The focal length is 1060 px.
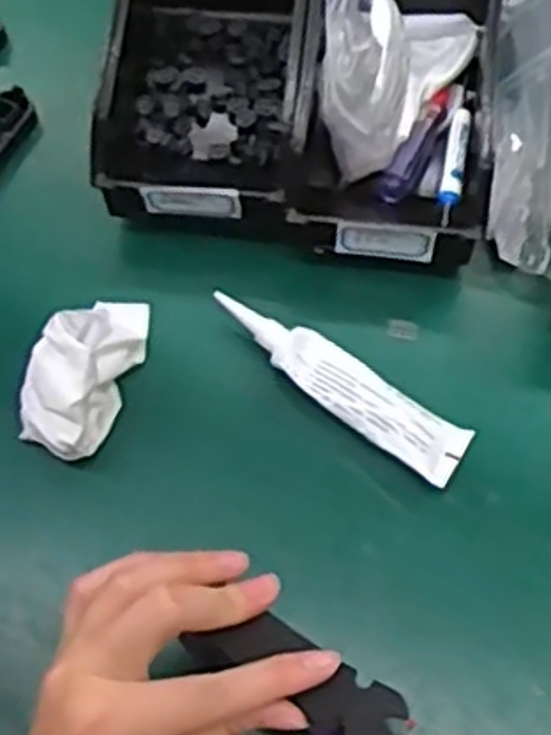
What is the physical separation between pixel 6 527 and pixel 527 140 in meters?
0.343

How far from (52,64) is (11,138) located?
0.097 m

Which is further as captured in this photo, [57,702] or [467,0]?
[467,0]

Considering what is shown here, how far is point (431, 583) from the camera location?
52.4 centimetres

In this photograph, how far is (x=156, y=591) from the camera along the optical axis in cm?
39.3

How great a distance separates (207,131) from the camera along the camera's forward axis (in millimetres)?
623

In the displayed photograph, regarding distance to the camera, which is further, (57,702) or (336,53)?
(336,53)

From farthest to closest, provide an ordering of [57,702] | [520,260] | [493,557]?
[520,260], [493,557], [57,702]

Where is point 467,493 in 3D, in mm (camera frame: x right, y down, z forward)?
(98, 64, 534)

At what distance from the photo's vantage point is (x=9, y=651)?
0.532 meters

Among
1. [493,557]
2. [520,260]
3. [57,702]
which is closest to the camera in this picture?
[57,702]

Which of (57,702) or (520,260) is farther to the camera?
(520,260)

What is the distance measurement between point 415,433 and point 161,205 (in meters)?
0.184

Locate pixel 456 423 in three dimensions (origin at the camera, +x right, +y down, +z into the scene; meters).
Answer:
(0.094, 0.029, 0.547)

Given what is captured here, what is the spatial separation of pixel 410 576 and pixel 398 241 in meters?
0.175

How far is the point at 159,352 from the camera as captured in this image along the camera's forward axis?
0.573 meters

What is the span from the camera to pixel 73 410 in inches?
20.54

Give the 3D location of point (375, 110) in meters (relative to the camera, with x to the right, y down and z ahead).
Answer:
(0.051, -0.132, 0.543)

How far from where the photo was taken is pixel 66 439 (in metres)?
0.525

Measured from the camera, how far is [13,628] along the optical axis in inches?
21.06

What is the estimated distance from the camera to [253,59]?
634mm

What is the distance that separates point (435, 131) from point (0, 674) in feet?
1.227

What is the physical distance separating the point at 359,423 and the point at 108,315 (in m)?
0.151
